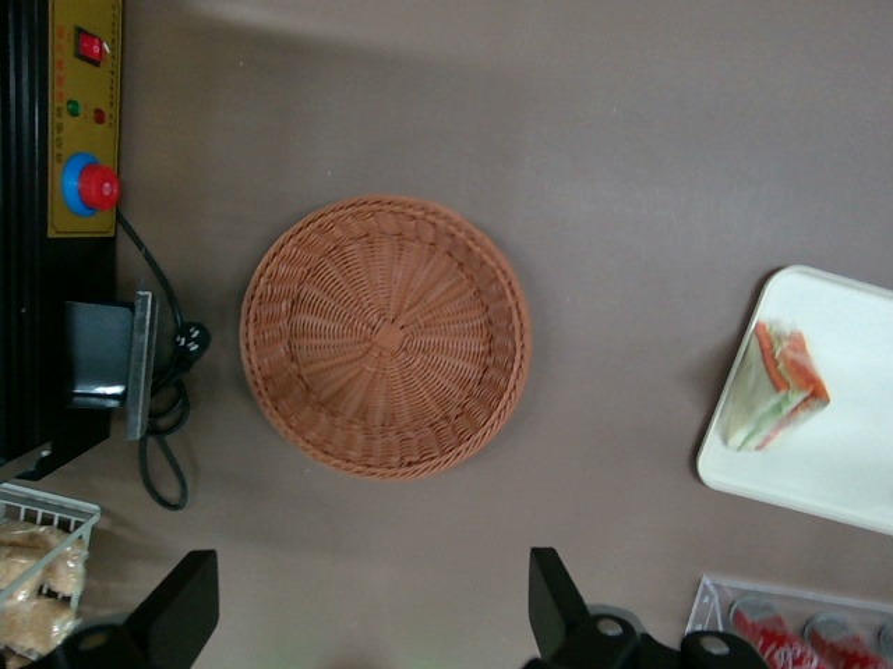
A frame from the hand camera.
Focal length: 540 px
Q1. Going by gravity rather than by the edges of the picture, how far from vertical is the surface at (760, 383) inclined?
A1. 3°

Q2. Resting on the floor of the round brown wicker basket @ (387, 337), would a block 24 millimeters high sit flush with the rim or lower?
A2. yep

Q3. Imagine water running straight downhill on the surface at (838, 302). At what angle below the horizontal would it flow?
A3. 0°

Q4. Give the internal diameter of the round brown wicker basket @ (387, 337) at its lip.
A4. 274 millimeters

